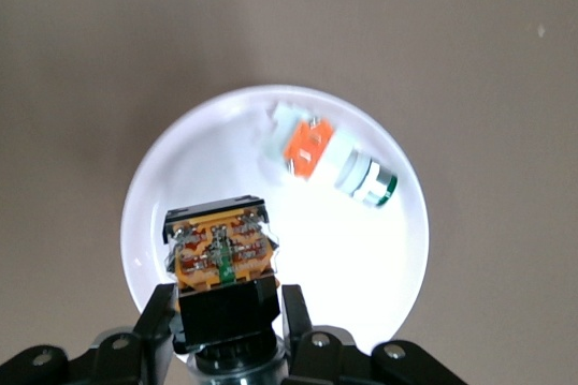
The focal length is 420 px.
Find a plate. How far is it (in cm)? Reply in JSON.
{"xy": [355, 254], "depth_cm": 26.2}
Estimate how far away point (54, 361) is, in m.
0.11
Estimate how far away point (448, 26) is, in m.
0.26
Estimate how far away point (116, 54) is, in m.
0.26
